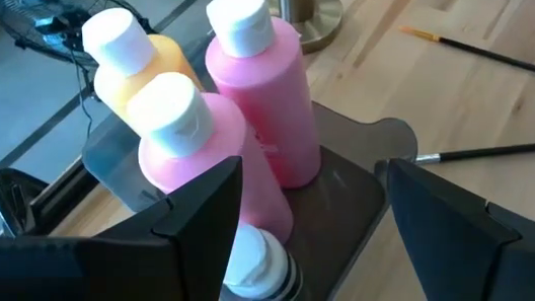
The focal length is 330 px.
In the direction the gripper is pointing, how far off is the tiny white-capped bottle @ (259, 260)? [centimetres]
1.8 cm
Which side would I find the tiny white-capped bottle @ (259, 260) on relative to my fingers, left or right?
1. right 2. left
2
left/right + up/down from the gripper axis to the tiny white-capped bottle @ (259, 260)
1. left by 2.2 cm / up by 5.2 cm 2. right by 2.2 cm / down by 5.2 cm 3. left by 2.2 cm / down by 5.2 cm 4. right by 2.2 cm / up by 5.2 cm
3
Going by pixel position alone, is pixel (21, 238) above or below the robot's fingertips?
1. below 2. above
1
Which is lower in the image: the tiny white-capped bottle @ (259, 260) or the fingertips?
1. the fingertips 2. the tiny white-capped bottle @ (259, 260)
2
